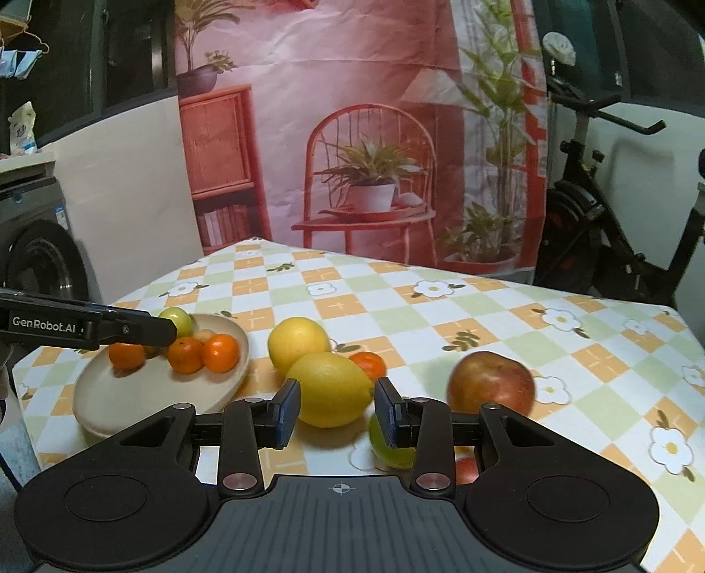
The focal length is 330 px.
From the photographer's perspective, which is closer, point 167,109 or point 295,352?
point 295,352

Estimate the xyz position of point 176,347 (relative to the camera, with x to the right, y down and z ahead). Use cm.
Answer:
(-15.5, 3.8, 29.1)

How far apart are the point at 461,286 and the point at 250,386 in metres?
0.32

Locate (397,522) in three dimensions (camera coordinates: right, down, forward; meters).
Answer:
(0.010, 0.037, 0.047)

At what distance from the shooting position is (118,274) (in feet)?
3.85

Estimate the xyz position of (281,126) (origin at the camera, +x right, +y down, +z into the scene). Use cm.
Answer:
(-15.4, -50.5, 80.9)

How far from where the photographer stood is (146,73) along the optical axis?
0.96m

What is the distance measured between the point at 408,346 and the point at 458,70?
98.3 centimetres

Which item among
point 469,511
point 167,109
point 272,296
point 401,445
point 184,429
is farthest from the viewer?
point 167,109

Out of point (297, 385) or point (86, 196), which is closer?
point (297, 385)

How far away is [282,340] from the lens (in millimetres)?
276

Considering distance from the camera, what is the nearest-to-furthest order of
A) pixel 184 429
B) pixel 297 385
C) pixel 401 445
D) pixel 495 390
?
1. pixel 184 429
2. pixel 401 445
3. pixel 297 385
4. pixel 495 390

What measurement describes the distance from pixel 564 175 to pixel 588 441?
1287 millimetres

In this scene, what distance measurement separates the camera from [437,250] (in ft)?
3.56

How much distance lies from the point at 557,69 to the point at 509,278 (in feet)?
3.82

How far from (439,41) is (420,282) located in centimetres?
87.3

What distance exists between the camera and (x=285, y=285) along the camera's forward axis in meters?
0.49

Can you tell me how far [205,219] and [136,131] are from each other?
570 millimetres

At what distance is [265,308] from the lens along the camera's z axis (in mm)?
428

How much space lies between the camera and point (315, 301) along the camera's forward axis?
435 mm

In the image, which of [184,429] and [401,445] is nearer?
[184,429]

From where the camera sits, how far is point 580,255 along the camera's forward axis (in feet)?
3.35

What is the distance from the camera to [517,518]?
0.04 m
